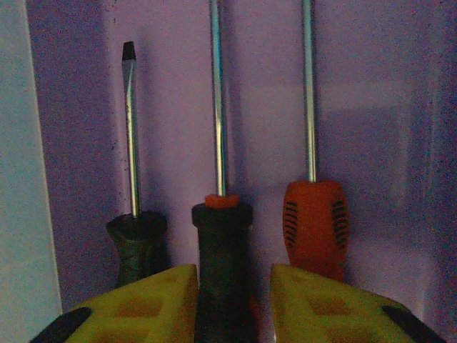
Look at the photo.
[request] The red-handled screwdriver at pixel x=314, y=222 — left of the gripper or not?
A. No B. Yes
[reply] A
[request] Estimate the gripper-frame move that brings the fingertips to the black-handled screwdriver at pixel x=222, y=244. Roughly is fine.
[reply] 0 centimeters left / 1 centimeter up / 1 centimeter forward.
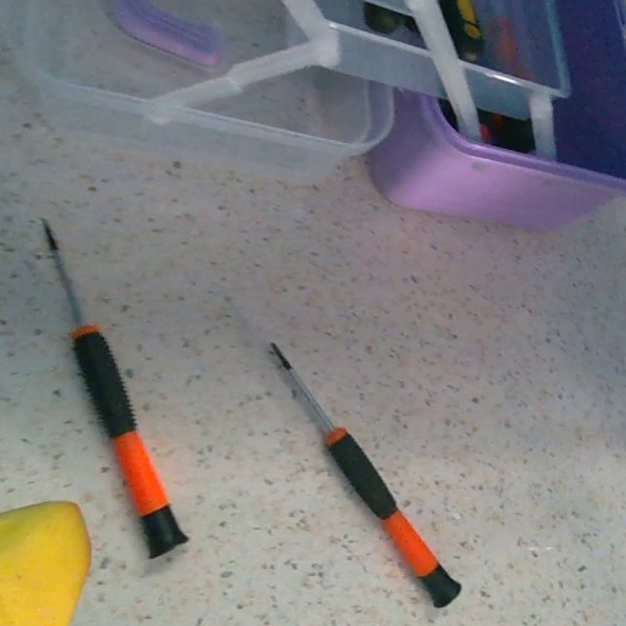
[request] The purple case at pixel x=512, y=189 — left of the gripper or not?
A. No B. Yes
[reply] A
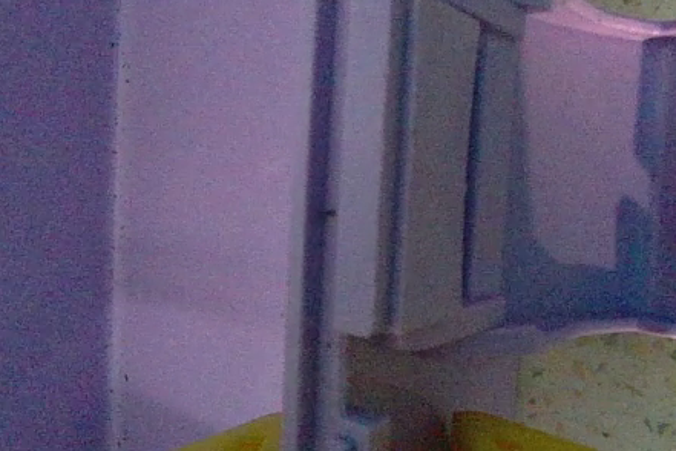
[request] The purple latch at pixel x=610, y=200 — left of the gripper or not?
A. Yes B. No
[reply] B
